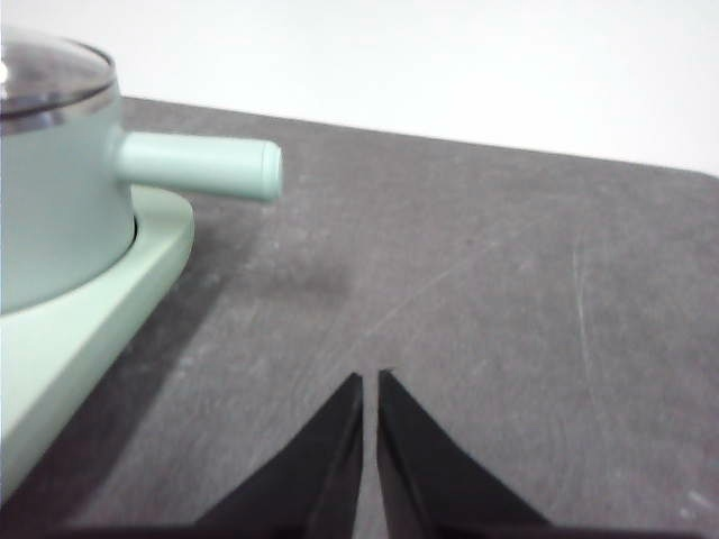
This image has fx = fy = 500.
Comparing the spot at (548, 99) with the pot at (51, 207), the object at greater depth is the spot at (548, 99).
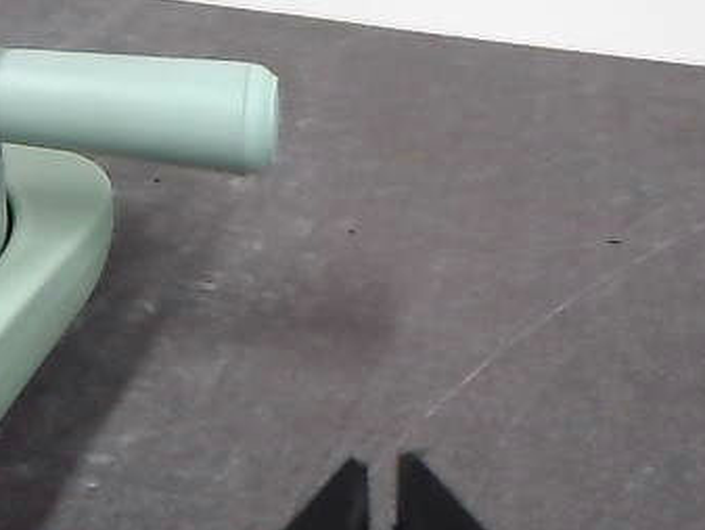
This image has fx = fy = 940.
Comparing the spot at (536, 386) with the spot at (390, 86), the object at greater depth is the spot at (390, 86).
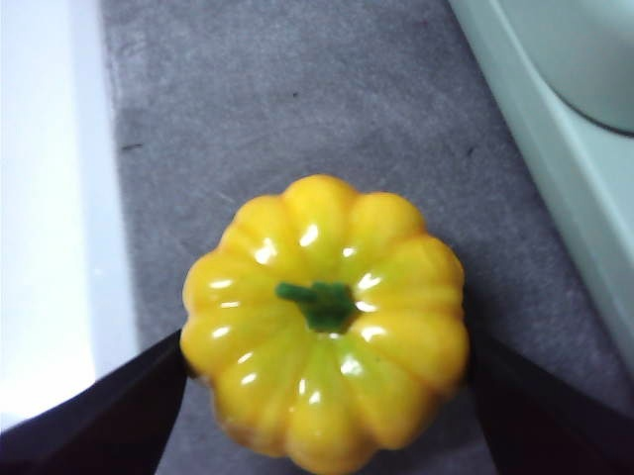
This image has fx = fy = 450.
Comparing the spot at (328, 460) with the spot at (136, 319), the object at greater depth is the spot at (136, 319).
